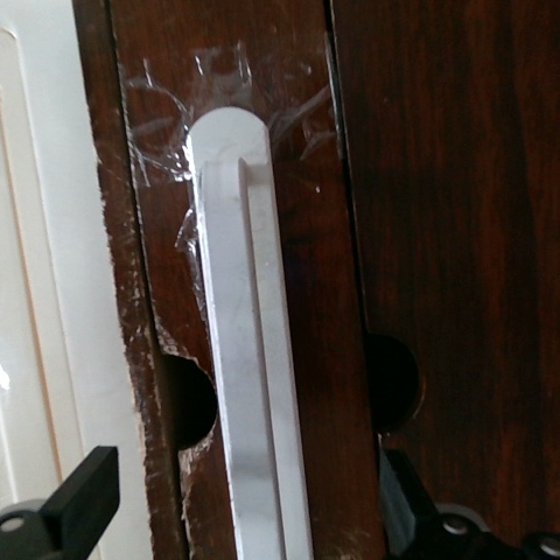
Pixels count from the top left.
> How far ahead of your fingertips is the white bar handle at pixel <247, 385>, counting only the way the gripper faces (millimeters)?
Looks like 6 mm.
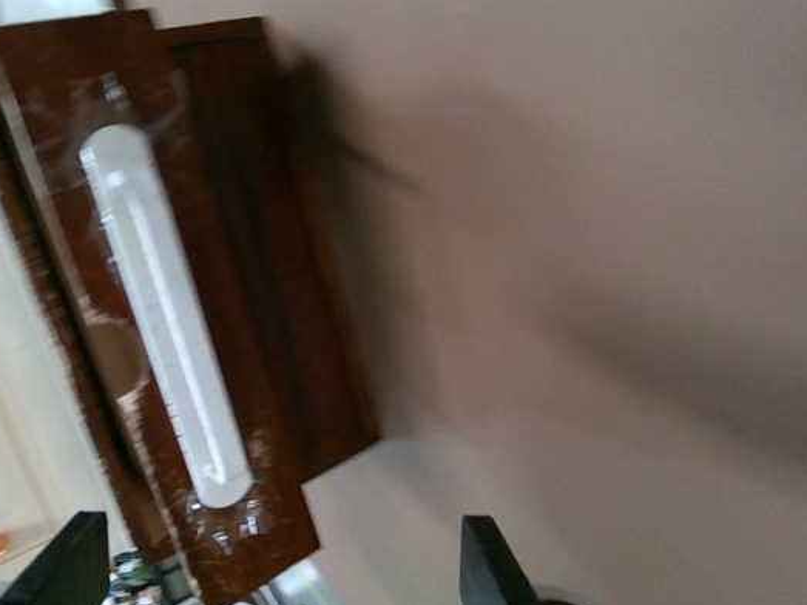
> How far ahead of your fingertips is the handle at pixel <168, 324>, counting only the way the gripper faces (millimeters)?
Looks like 149 mm.
